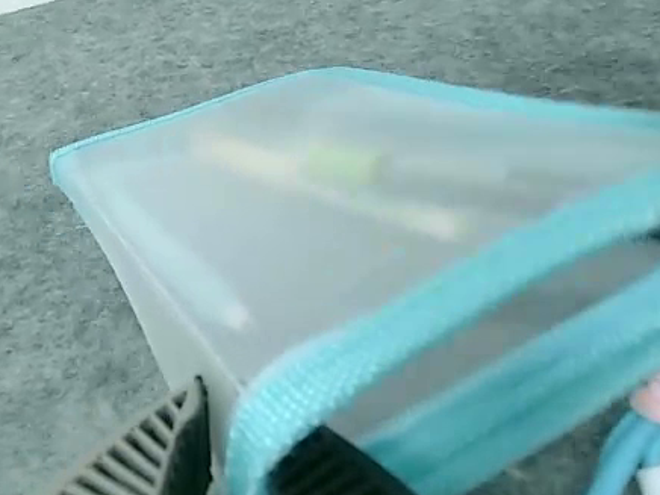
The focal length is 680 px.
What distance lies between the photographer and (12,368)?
0.731 ft

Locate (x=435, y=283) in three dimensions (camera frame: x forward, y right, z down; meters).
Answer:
(0.103, 0.016, 0.005)

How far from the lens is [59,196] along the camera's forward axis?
0.914 ft

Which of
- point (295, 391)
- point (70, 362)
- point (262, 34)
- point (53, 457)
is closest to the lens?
point (295, 391)

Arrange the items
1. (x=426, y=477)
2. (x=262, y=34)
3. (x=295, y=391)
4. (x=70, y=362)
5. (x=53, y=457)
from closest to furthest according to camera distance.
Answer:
(x=295, y=391) < (x=426, y=477) < (x=53, y=457) < (x=70, y=362) < (x=262, y=34)

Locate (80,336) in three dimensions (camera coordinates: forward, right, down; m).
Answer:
(0.230, -0.086, 0.031)

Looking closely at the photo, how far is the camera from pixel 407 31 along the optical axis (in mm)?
333

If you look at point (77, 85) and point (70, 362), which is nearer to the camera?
point (70, 362)

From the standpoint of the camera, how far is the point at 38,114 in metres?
0.318

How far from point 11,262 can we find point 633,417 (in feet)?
0.716

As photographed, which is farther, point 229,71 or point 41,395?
point 229,71

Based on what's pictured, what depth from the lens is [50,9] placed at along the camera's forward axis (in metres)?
0.383

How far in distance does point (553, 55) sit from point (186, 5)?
0.621 feet

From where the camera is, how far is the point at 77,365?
0.727 ft

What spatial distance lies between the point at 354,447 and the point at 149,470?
0.030 m

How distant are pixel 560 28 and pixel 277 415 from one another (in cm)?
28.0

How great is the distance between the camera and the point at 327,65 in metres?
0.321

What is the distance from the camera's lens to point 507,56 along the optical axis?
312 mm

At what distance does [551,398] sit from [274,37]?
26.2 centimetres

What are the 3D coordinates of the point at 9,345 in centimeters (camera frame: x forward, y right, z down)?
(22.9, -11.1, 3.4)

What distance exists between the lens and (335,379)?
0.097 metres

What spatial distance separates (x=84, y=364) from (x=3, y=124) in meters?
0.151
